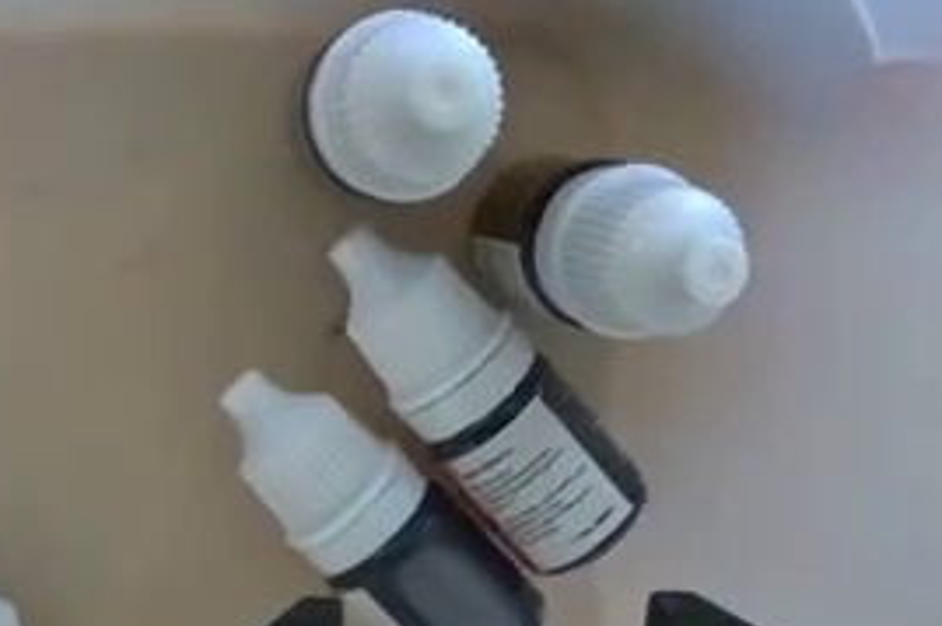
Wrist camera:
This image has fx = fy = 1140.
Camera distance of the white cap at pixel column 639, row 243? Give it in inches.
Estimated at 4.7 in.

Would a 0.4 in slot accommodate the white cap at pixel column 639, row 243 widthwise?
No

